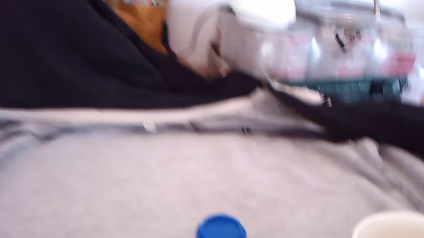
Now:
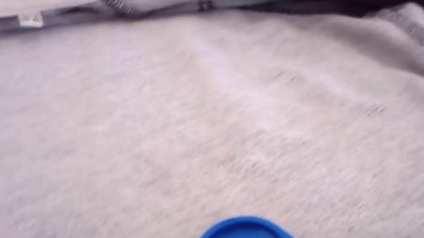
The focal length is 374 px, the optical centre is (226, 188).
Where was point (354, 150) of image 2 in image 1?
[307, 208]
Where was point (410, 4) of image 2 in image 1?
[366, 138]
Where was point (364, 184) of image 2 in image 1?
[306, 223]
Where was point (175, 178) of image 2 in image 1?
[204, 204]
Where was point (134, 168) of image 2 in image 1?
[184, 198]
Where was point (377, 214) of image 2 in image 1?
[307, 236]
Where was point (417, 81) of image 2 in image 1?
[362, 181]
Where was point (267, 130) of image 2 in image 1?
[261, 192]
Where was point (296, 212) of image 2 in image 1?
[263, 228]
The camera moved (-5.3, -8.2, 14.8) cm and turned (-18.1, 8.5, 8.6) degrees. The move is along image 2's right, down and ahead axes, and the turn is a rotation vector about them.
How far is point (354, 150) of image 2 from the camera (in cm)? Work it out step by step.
In image 1: (307, 208)
Lens distortion: small
Without the rotation = (307, 208) rotated by (18.1, -8.5, -8.6) degrees = (245, 80)
Parallax in x = 245 - 354 = -109 px
Pixels from centre = 245 - 226 = 19 px
Depth = (focal length × move right - pixels from centre × move ahead) / parallax = (374 × (-5.3) - 19 × 14.8) / (-109) = (-1982.2 - 281.2) / (-109) = -2263.4 / (-109) = 20.8 cm
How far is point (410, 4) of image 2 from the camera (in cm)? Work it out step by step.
In image 1: (366, 138)
Lens distortion: small
Without the rotation = (366, 138) rotated by (18.1, -8.5, -8.6) degrees = (298, -5)
Parallax in x = 298 - 410 = -112 px
Pixels from centre = 298 - 226 = 72 px
Depth = (focal length × move right - pixels from centre × move ahead) / parallax = (374 × (-5.3) - 72 × 14.8) / (-112) = (-1982.2 - 1065.6) / (-112) = -3047.8 / (-112) = 27.2 cm
